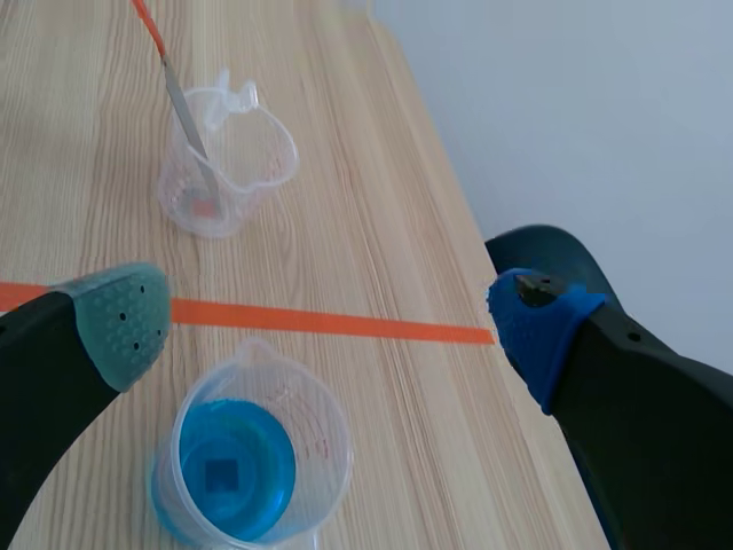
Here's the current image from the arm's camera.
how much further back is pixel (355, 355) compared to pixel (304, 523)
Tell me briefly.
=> About 169 mm.
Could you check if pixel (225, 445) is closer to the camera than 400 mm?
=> Yes.
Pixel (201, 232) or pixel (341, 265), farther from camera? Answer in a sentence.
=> I think pixel (341, 265).
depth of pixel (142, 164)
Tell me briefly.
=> About 372 mm.
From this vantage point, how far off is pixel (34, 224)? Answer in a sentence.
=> It's roughly 297 mm from the lens.
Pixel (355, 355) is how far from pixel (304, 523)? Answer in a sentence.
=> They're about 179 mm apart.
